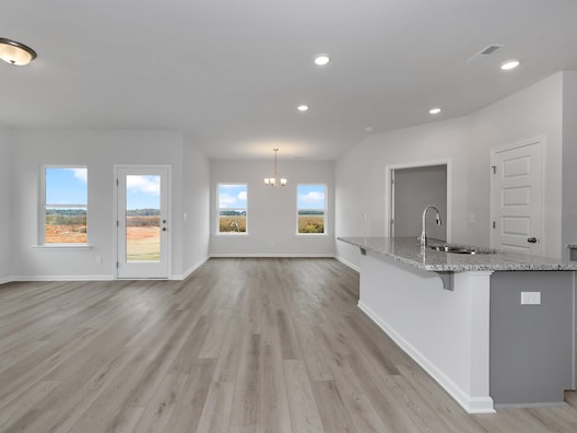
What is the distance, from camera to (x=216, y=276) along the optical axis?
240 inches

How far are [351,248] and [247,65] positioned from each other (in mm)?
5104

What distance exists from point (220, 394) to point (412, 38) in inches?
129

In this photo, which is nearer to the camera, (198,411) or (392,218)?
(198,411)

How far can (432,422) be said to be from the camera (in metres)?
1.93

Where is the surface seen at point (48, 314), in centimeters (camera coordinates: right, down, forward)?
(-302, 123, 367)

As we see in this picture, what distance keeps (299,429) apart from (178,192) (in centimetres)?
466

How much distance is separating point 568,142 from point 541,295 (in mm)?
2377

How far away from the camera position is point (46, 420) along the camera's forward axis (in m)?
1.83

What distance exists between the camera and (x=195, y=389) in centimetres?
219

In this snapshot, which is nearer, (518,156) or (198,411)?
(198,411)

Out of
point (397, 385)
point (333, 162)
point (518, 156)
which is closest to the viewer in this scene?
point (397, 385)

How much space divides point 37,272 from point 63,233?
33.2 inches

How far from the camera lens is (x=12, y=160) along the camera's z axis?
530 centimetres

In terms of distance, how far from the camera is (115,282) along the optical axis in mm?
5361

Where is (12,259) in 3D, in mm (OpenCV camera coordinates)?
(-5098, 794, 5337)

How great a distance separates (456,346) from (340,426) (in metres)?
1.00

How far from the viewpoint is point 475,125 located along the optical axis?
482cm

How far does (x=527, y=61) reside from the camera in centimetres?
319

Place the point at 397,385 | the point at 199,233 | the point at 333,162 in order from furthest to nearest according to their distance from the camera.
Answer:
the point at 333,162, the point at 199,233, the point at 397,385

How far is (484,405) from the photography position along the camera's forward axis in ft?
6.79

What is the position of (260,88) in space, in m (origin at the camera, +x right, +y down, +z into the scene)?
(-0.35, -1.56, 3.64)

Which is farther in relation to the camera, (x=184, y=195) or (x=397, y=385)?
(x=184, y=195)
